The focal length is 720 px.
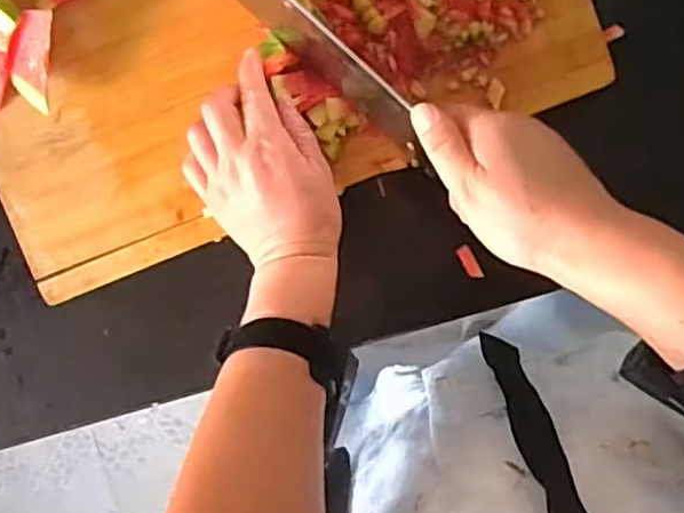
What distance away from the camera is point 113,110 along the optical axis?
0.488 m

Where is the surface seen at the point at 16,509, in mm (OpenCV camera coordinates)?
(-624, 483, 1349)

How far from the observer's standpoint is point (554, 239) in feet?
1.176

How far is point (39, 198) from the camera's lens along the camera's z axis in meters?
0.495

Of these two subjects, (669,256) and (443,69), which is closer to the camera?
(669,256)

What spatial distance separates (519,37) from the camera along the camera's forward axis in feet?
1.646

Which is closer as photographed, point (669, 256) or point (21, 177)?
point (669, 256)

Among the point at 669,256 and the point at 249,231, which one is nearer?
the point at 669,256

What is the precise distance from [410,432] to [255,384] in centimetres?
13.0

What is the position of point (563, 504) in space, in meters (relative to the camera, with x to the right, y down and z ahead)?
(0.100, 0.113, 0.342)

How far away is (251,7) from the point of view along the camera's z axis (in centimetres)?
48.6

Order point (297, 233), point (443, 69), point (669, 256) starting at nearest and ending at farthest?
point (669, 256), point (297, 233), point (443, 69)

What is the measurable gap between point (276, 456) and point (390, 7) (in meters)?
0.297

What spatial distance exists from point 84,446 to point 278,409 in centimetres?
107.7

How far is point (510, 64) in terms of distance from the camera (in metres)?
0.508

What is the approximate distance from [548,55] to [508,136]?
0.164 metres

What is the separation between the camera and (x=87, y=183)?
0.498m

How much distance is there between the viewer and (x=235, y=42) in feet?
1.598

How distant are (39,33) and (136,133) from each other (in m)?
0.089

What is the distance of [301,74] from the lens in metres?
0.480

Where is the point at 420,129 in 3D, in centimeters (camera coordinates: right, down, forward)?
(4.2, -6.9, 39.5)

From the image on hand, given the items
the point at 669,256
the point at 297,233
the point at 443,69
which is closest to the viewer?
the point at 669,256

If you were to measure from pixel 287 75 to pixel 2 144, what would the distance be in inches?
8.08
